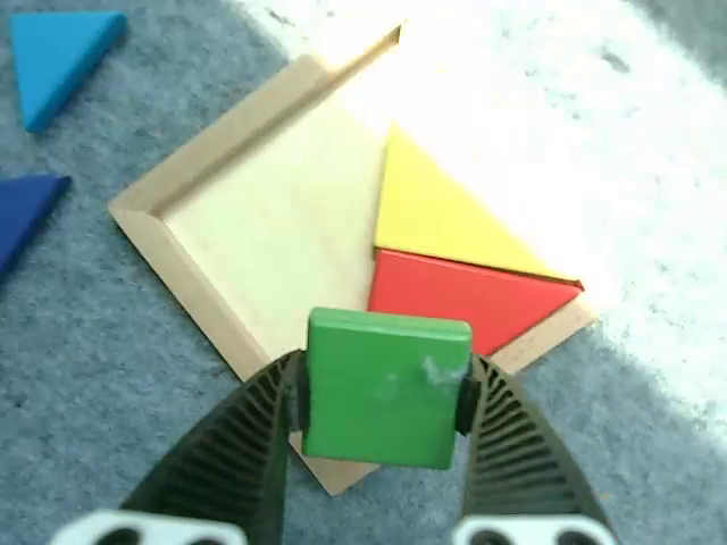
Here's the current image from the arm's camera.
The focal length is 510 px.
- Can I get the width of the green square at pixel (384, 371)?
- 1.4 inches
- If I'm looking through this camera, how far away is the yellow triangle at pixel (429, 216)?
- 6.5 inches
